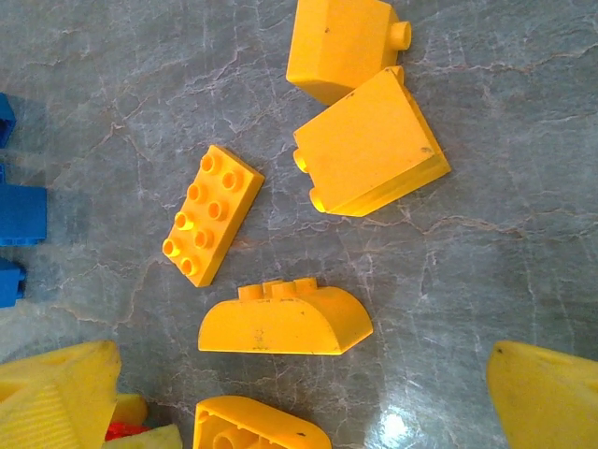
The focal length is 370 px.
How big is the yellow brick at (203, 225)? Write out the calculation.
True size ≈ 6.2 cm
Endpoints: (180, 270), (238, 159)
Apparent size = √((238 - 180)² + (270 - 159)²) = 125 px
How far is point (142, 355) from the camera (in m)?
0.213
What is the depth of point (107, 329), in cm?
23.1
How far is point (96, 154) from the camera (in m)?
0.243
